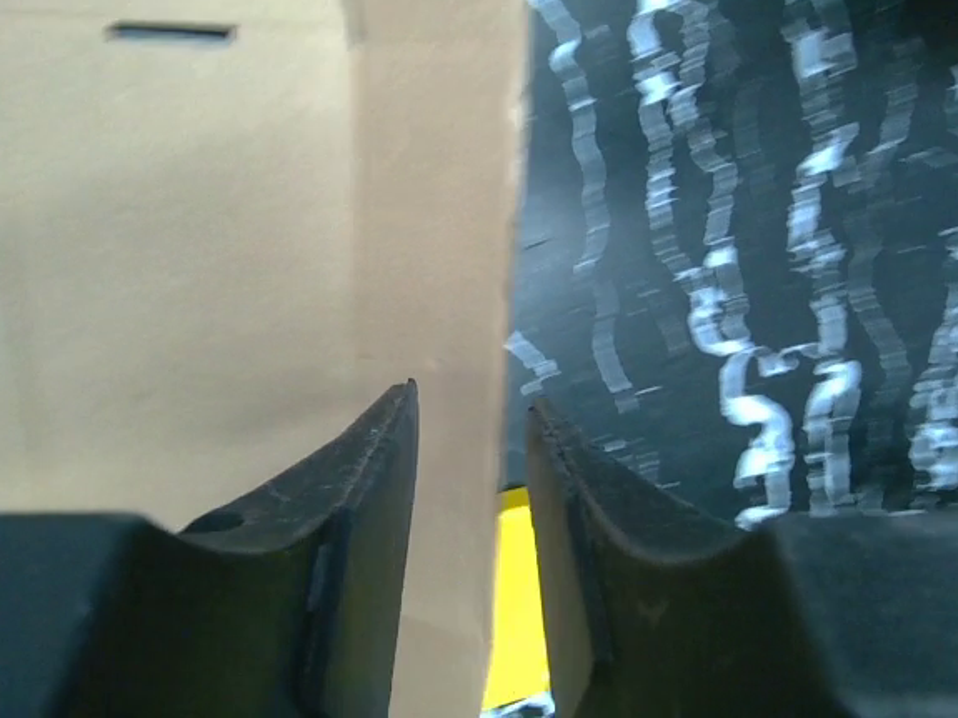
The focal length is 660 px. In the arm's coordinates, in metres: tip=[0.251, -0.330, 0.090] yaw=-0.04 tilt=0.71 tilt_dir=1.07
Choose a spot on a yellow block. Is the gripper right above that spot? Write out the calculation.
Yellow block: at (518, 652)
Where the gripper would land: (394, 329)
Error right in the picture ≈ 0.042 m
Error up in the picture ≈ -0.130 m
Picture right, in the arm's axes = (cos(yaw), sin(yaw)) = (cos(-0.04), sin(-0.04)) = (0.999, -0.040)
Picture up, in the arm's axes = (-sin(yaw), cos(yaw)) = (0.040, 0.999)
Move = error right × picture right + error up × picture up = 0.042 × (0.999, -0.040) + (-0.130) × (0.040, 0.999) = (0.037, -0.132) m
Target = tip + move = (0.251, -0.330) + (0.037, -0.132) = (0.288, -0.462) m
Length of the move = √(0.037² + (-0.132)²) = 0.137 m
Lined up (within 0.02 m)? 0.137 ≥ 0.02, so no
